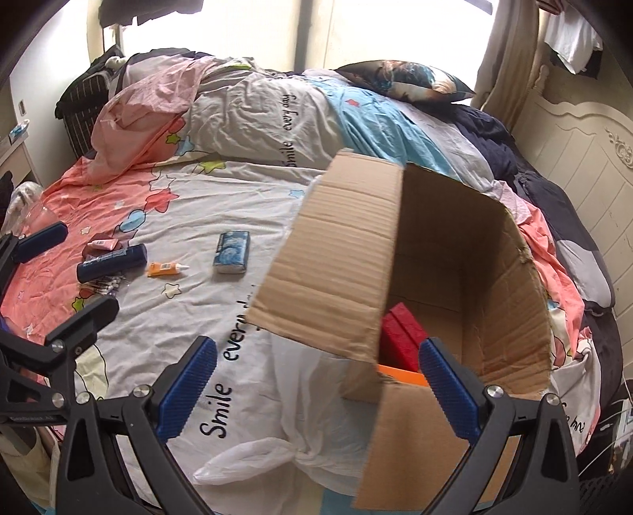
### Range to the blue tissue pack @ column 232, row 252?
325 mm.

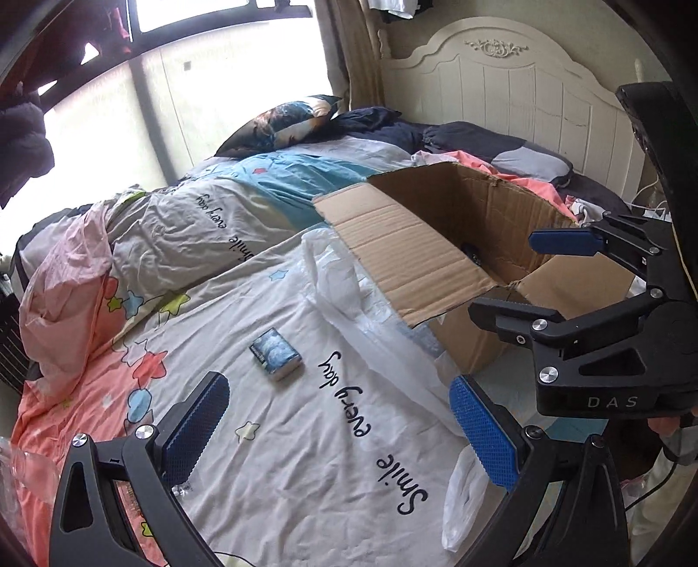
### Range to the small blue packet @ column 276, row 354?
322 mm.

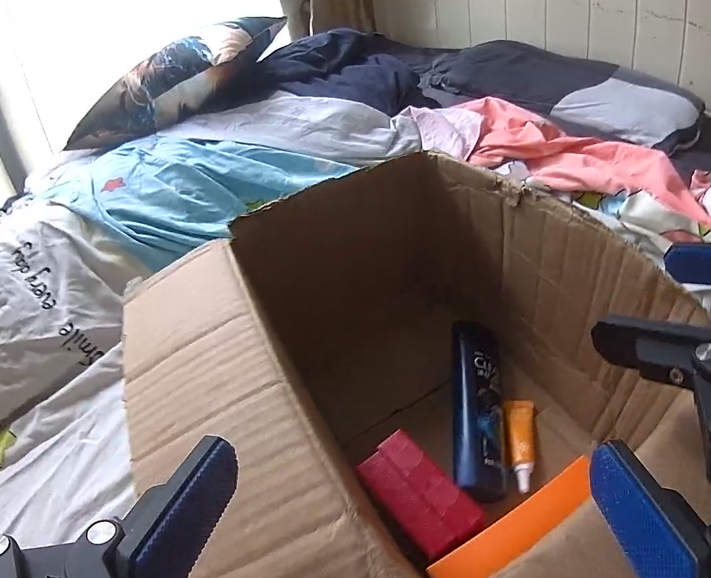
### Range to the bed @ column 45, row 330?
399 mm.

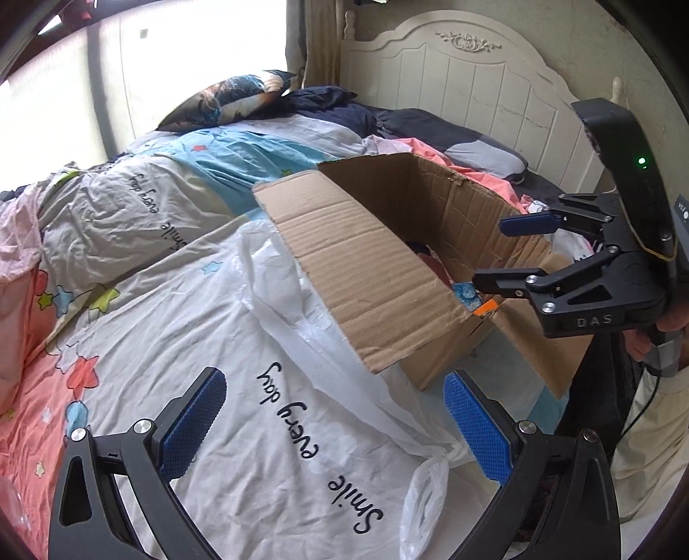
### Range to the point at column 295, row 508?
189 mm.

